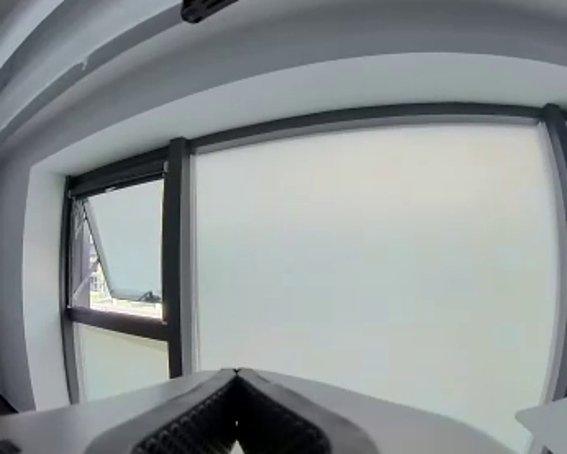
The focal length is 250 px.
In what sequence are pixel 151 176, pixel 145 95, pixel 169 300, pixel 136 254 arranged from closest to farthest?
pixel 145 95
pixel 169 300
pixel 151 176
pixel 136 254

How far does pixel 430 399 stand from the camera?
787 millimetres

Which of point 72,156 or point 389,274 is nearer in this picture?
point 389,274

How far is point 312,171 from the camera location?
0.985m

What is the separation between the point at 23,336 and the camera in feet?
2.691

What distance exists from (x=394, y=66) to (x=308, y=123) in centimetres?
36.8

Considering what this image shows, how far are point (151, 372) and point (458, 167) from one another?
1.614 meters

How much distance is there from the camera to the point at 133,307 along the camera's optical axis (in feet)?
4.192

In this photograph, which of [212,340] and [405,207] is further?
[212,340]

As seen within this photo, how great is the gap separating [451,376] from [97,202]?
196.1cm

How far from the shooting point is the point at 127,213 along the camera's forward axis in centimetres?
120.3

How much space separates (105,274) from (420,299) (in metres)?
1.738

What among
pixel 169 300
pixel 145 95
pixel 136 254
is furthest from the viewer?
pixel 136 254

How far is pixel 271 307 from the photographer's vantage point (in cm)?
95.1

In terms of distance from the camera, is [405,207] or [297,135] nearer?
[405,207]

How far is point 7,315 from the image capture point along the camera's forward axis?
0.878m

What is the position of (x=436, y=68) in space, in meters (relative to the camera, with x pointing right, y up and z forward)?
(0.480, 0.481, 0.658)

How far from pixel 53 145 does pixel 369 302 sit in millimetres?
1627

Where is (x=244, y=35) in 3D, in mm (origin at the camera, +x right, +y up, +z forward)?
(-104, 647, 723)

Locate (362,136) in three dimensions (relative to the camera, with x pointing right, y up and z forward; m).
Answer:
(0.318, 0.353, 0.963)

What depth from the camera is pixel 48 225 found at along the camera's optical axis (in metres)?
1.043

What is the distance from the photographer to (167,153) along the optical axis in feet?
3.429

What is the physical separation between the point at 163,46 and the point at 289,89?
0.504 m
